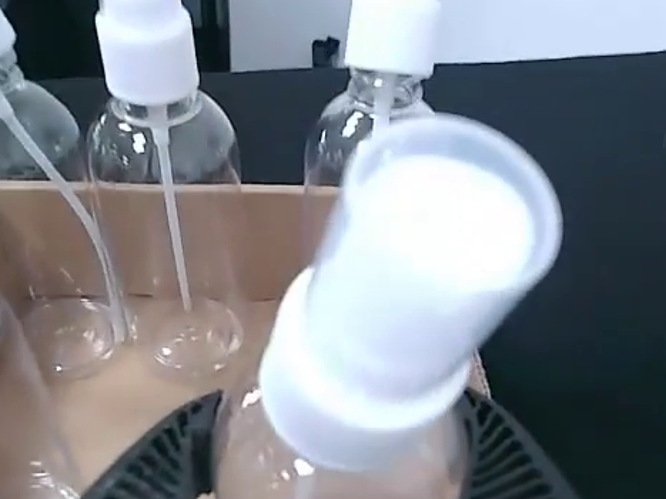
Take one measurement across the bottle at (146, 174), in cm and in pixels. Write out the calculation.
Real span: about 4.0 cm
Edge pixels: (92, 175), (239, 173)
Span in the image = sqrt((239 - 92)^2 + (175 - 173)^2) = 147 px
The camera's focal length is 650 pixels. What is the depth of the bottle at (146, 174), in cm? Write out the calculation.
Depth = focal length * real span / span in the image = 650 * 4.0 / 147 = 17.7 cm
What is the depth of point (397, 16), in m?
0.148
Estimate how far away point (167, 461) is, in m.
0.105
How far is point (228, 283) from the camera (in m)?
0.212
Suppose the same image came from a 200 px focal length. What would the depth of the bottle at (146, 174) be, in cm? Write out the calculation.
Depth = focal length * real span / span in the image = 200 * 4.0 / 147 = 5.4 cm
